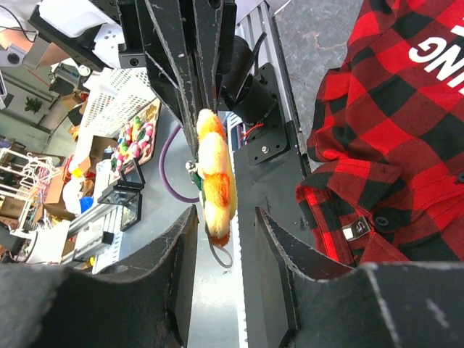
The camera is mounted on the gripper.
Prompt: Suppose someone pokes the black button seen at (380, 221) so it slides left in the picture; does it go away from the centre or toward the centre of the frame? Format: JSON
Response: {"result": "toward the centre"}

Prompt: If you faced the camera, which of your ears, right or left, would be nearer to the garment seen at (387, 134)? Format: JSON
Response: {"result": "left"}

